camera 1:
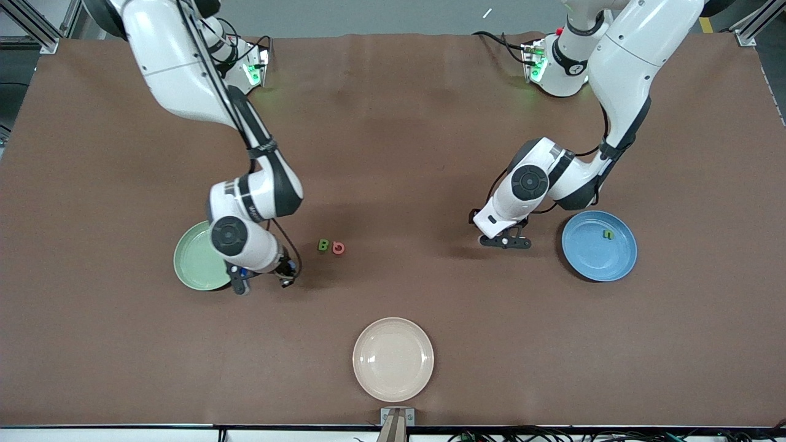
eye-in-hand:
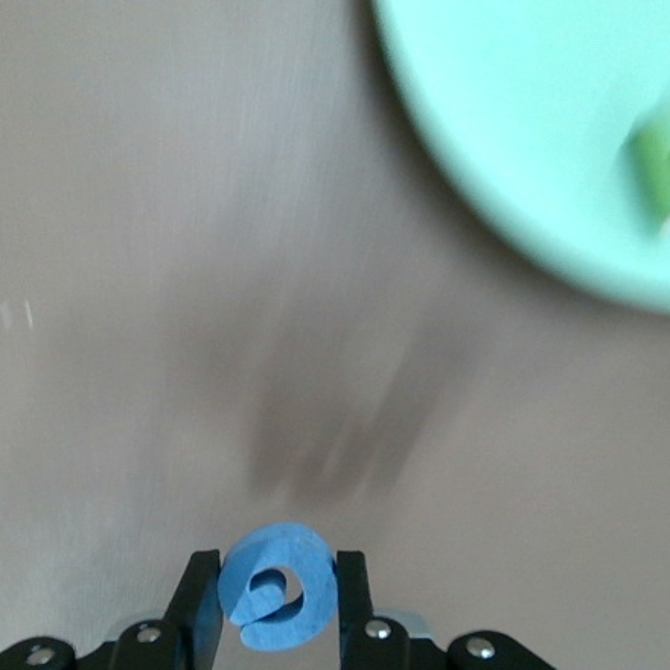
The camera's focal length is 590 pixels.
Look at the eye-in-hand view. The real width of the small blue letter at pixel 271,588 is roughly 3 centimeters.
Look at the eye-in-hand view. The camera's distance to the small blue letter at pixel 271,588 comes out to 15 centimeters.
